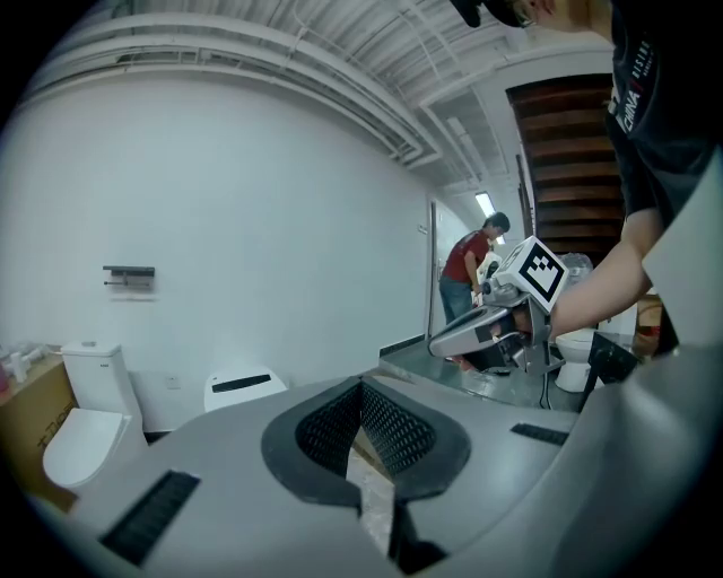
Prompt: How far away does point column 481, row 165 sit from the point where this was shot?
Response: Its depth is about 164.3 cm.

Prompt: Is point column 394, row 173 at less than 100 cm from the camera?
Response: no

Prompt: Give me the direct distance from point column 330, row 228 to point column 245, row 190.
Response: They're about 64.5 cm apart.

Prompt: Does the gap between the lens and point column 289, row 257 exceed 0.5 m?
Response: yes

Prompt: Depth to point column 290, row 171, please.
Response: About 102.5 cm from the camera.

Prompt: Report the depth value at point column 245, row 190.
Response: About 85.6 cm from the camera.

